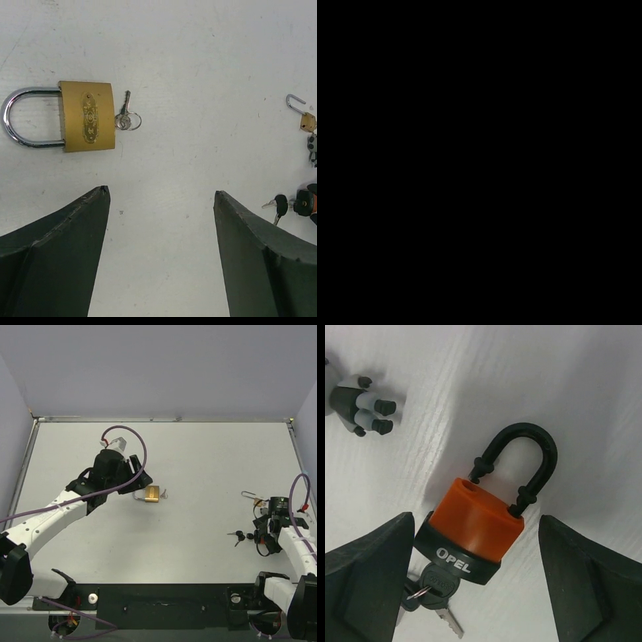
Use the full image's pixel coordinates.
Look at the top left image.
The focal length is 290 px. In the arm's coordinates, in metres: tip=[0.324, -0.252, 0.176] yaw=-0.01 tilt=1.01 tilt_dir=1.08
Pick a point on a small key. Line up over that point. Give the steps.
Small key: pixel (125, 114)
Where the gripper would land: (69, 173)
Offset right in the image ≈ 0.059 m
Offset up in the image ≈ 0.063 m
Image right, in the arm's axes = (cos(yaw), sin(yaw)) = (cos(-0.01), sin(-0.01)) = (1.000, -0.010)
Image up, in the arm's axes = (-sin(yaw), cos(yaw)) = (0.010, 1.000)
Move = offset right * image right + offset up * image up = 0.059 * (1.000, -0.010) + 0.063 * (0.010, 1.000) = (0.060, 0.062) m
Goal = tip + move = (0.324, -0.252) + (0.060, 0.062) = (0.384, -0.190) m
Length of the move = sqrt(0.060^2 + 0.062^2) = 0.086 m
Already lined up (within 0.02 m)? 0.086 >= 0.02, so no
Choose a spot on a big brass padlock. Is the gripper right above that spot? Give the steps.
Big brass padlock: pixel (84, 117)
Where the gripper would land: (69, 173)
Offset right in the image ≈ 0.009 m
Offset up in the image ≈ 0.055 m
Image right, in the arm's axes = (cos(yaw), sin(yaw)) = (cos(-0.01), sin(-0.01)) = (1.000, -0.010)
Image up, in the arm's axes = (-sin(yaw), cos(yaw)) = (0.010, 1.000)
Move = offset right * image right + offset up * image up = 0.009 * (1.000, -0.010) + 0.055 * (0.010, 1.000) = (0.010, 0.055) m
Goal = tip + move = (0.324, -0.252) + (0.010, 0.055) = (0.334, -0.197) m
Length of the move = sqrt(0.010^2 + 0.055^2) = 0.056 m
Lined up (within 0.02 m)? 0.056 >= 0.02, so no
